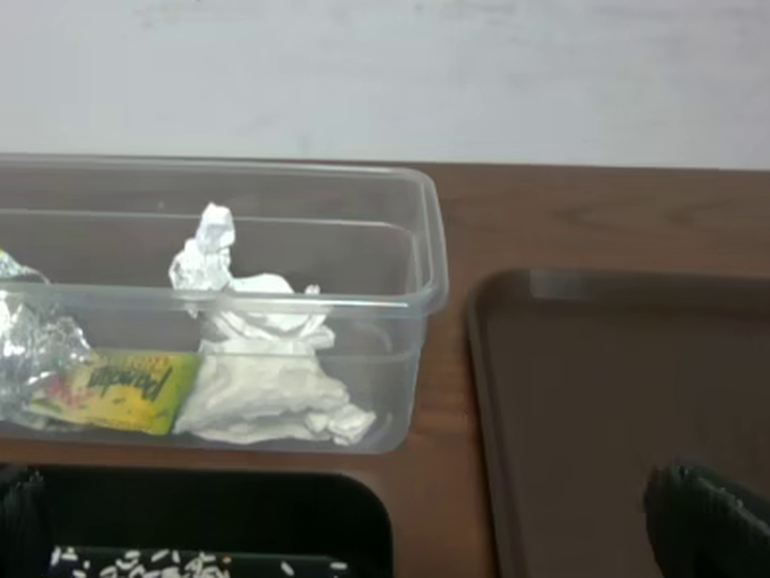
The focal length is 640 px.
- Looking at the gripper, is the crinkled foil wrapper seen at (30, 348) off to its left or its right?
- left
- How far away along the pointing direction is the crinkled foil wrapper seen at (30, 348) from the gripper fingertips?
- approximately 6.3 inches
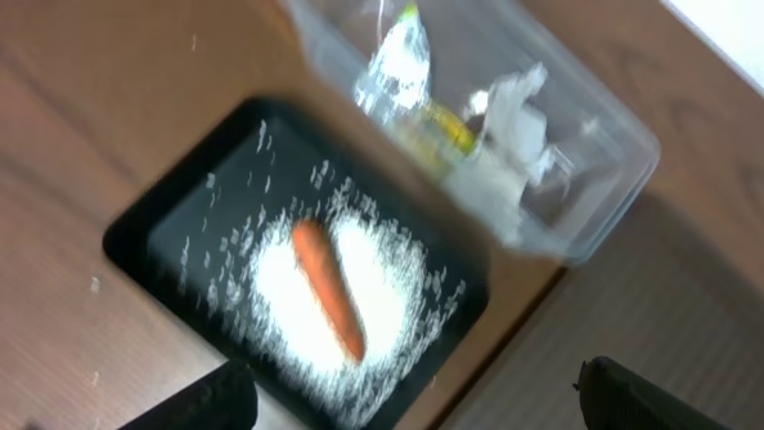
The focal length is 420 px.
- Looking at the gripper, is the black tray seen at (158, 223) off to its left or its right?
- left
- How far away along the pointing direction is the black tray seen at (158, 223) from the gripper fingertips?
- approximately 9.9 inches
